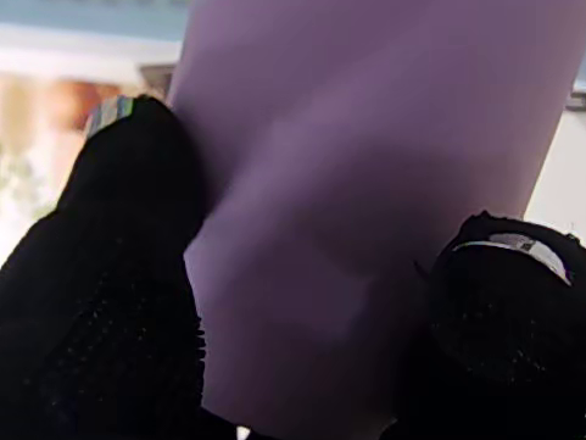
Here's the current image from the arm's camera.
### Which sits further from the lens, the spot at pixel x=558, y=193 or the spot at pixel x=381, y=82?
the spot at pixel x=558, y=193

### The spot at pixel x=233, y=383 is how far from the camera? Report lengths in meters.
0.118 meters

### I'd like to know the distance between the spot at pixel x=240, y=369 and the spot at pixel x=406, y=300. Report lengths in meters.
0.031 meters

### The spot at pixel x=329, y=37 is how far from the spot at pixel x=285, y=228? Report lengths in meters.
0.032 meters

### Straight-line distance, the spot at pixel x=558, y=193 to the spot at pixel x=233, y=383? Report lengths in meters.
0.320 meters

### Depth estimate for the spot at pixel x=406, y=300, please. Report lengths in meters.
0.116 meters

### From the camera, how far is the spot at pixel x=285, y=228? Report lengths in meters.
0.111 meters

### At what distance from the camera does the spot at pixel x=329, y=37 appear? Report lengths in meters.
0.104 meters

